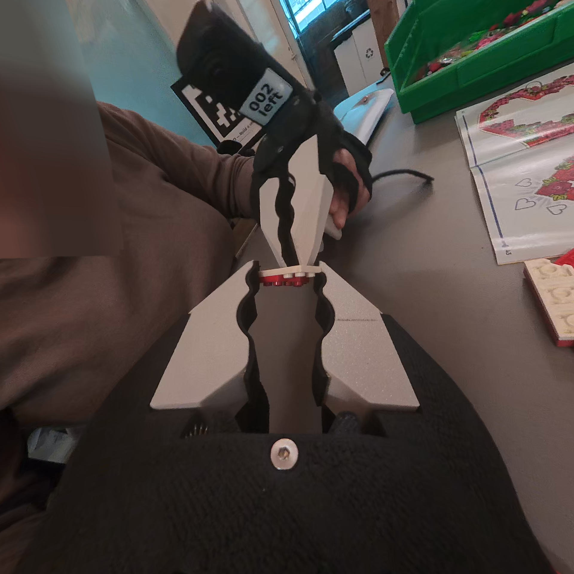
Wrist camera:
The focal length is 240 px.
> Along the viewing direction, how far away is pixel (x=547, y=406)? Answer in cm. A rough figure will do.
11cm
> Along the viewing direction, how far away is pixel (x=560, y=388)? Answer in cm. A rough figure will do.
11cm
> Along the viewing direction, how far away is pixel (x=450, y=94)? Answer in cm. A rough figure will do.
30cm
> Along the viewing direction, how far away is pixel (x=240, y=400)? Answer in cm. A rough figure will do.
7cm
> Along the viewing direction, how far away is pixel (x=480, y=381)? Answer in cm. A rough figure will do.
12cm
> Along the viewing direction, how far away is pixel (x=319, y=204)? Answer in cm. A rough figure will do.
15cm
